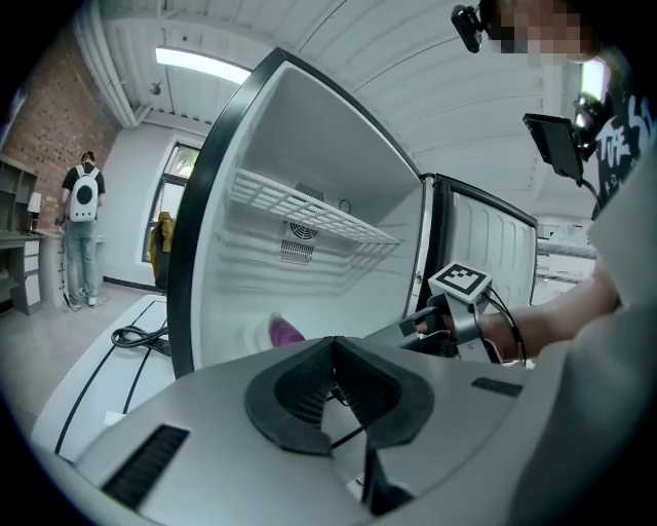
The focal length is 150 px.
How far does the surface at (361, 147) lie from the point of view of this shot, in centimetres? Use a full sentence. From the lens, the surface at (361, 147) is about 25.5 centimetres away.
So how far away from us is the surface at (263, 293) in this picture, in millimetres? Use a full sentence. The surface at (263, 293) appears at a camera distance of 348 millimetres.
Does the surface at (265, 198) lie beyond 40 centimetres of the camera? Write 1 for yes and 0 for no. 0
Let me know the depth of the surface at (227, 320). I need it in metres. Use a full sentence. The surface at (227, 320) is at a depth of 0.297 metres.
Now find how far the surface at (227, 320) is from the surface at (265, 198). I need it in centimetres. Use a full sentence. The estimated distance from the surface at (227, 320) to the surface at (265, 198) is 27.2 centimetres.
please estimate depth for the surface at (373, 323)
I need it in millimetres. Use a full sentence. The camera is separated from the surface at (373, 323) by 392 millimetres.
